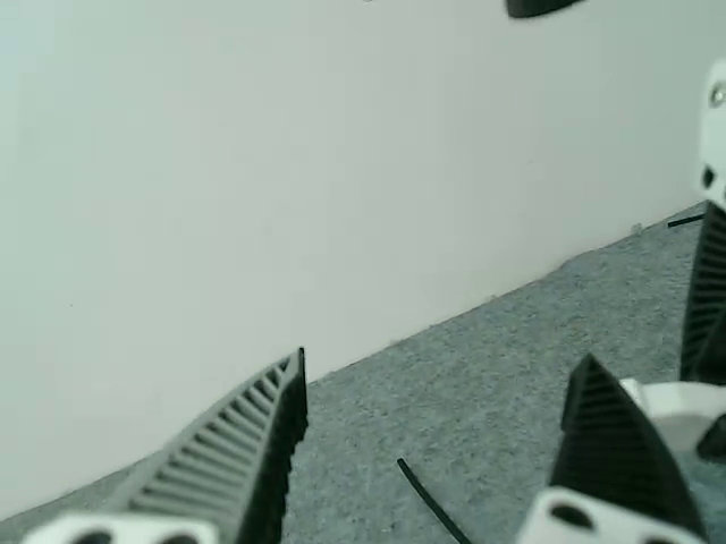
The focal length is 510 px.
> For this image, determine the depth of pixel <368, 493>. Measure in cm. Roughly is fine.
39 cm.
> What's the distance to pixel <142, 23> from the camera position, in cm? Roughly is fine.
43 cm.
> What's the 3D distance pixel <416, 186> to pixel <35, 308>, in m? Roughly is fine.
0.39 m.
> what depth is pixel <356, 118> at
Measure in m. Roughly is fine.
0.50 m.
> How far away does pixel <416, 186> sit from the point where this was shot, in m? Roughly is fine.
0.53 m.
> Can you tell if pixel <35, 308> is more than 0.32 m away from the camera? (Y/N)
Y.
